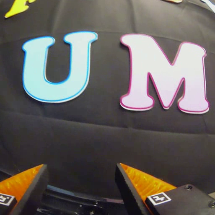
From where this photo was taken, how far away is pixel (x=136, y=70) (inches)? Round it. Spell it out.
Answer:
Eighteen inches.
Estimate the camera's range to pixel (x=145, y=85). Report lengths in inches. Round it. Spell it out.
Answer:
Eighteen inches.
how far away is pixel (x=191, y=133) from the camera in this shot
Report lengths in inches. Round it. Spell it out.
Answer:
Eighteen inches.
